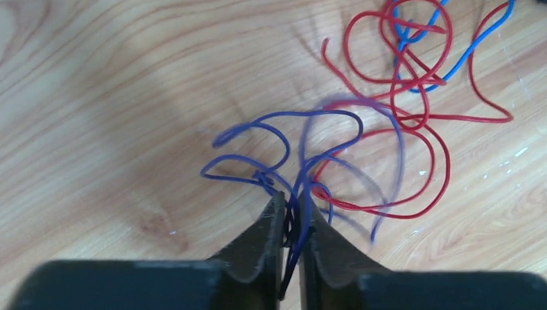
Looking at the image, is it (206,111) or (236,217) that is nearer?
(206,111)

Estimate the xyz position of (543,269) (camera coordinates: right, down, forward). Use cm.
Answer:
(21.4, 9.1, 24.3)

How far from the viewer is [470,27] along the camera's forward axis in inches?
6.04

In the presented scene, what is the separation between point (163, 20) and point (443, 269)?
225mm

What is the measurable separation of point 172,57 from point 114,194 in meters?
0.064

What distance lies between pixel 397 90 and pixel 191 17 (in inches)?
3.82

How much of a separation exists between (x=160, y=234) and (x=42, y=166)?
2.17 inches

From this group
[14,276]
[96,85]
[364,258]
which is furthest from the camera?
[14,276]

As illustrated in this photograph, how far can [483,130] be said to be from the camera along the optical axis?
17.9cm

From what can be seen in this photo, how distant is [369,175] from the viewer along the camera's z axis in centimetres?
17.2

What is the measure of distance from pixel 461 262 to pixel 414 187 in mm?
82

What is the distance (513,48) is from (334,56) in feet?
0.328

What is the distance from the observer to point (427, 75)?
0.155 m

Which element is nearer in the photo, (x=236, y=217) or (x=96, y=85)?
(x=96, y=85)

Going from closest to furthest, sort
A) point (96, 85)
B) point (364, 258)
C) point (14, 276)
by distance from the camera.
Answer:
point (364, 258)
point (96, 85)
point (14, 276)

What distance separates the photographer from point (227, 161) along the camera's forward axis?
0.151 meters

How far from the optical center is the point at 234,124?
14.6 centimetres

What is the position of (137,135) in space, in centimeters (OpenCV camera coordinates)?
(-5.5, -0.8, 13.9)

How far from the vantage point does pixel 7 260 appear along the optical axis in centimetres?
14.6

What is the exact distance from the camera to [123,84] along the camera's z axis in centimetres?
13.0

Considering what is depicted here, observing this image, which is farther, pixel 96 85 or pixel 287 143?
pixel 287 143

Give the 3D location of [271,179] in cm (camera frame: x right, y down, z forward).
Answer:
(-0.1, 1.2, 16.0)

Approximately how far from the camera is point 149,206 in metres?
0.151
